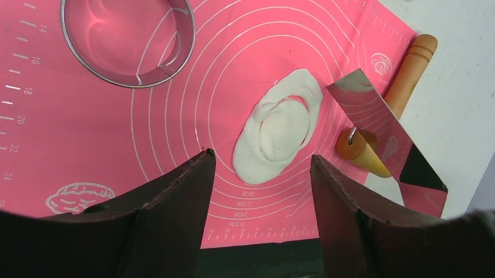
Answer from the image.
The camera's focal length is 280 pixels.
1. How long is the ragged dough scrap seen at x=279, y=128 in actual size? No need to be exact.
12 cm
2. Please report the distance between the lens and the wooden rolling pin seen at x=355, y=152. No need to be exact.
32 cm
